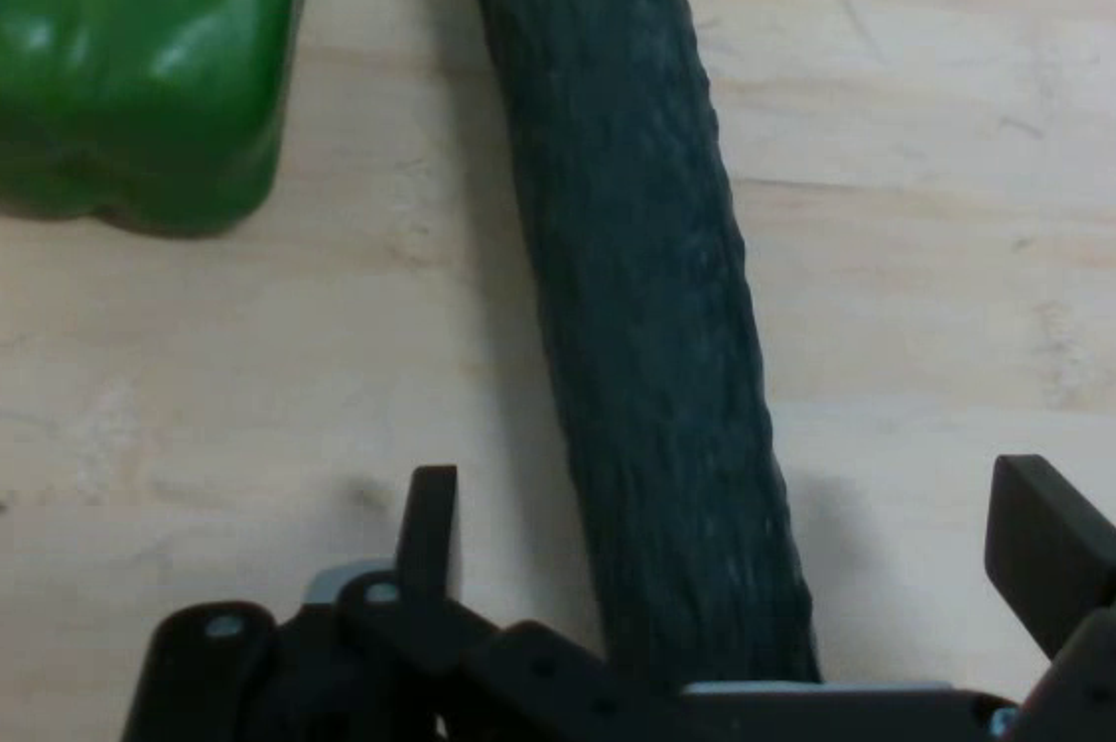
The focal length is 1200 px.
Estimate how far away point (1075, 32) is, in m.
0.256
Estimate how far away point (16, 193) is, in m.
0.194
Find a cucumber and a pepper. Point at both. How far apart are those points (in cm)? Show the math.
Cucumber: pixel (626, 203), depth ≈ 18.5 cm
Pepper: pixel (106, 30), depth ≈ 17.3 cm
Offset across the image ≈ 7.9 cm
Depth offset = 18.5 - 17.3 = 1.2 cm
Total distance = √(offset across the image² + depth offset²) = √(7.9² + 1.2²) = 8.0 cm
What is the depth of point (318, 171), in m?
0.215
